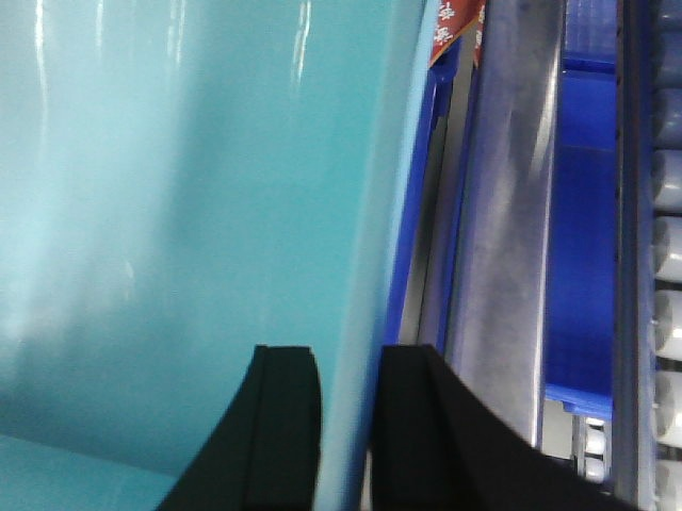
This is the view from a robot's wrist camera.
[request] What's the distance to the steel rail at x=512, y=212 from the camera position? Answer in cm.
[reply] 24.3
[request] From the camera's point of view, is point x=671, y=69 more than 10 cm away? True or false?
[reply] True.
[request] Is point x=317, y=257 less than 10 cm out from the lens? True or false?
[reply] False.
